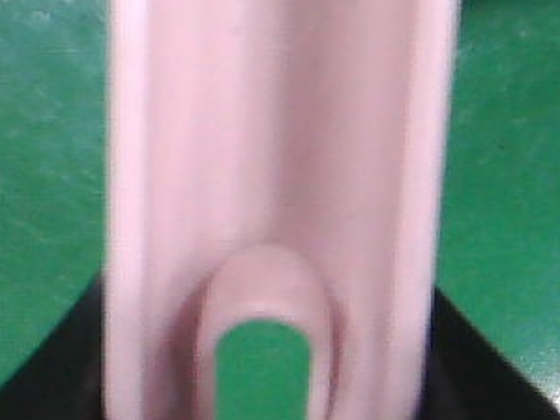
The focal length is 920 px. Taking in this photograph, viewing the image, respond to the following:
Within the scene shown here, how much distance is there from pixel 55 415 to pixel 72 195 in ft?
0.414

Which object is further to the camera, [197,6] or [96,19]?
[96,19]

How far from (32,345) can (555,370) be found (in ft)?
0.412

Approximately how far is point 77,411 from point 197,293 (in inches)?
0.92

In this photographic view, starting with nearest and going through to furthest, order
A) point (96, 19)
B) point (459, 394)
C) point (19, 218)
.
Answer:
point (459, 394) < point (96, 19) < point (19, 218)

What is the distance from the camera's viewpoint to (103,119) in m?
0.188

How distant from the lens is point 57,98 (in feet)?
0.614

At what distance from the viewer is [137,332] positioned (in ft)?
0.305

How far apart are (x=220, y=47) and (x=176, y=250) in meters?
0.025

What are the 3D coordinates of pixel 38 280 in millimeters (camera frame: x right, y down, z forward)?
(-57, 16, 219)

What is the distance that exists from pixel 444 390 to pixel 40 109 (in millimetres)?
126

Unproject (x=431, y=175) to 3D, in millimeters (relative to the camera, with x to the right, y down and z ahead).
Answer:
(16, -4, 99)

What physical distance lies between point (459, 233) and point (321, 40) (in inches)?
4.07

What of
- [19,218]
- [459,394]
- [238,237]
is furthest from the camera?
[19,218]

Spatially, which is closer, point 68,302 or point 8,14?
point 8,14

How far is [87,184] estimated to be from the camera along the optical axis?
19.9cm

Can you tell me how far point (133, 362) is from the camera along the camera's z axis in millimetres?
93

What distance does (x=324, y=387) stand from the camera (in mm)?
88

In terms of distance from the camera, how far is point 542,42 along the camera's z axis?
176 millimetres

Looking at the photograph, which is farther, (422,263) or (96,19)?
(96,19)

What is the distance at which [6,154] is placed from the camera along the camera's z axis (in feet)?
0.647

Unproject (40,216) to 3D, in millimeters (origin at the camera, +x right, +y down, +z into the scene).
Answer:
(-54, 1, 207)

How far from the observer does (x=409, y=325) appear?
0.095m
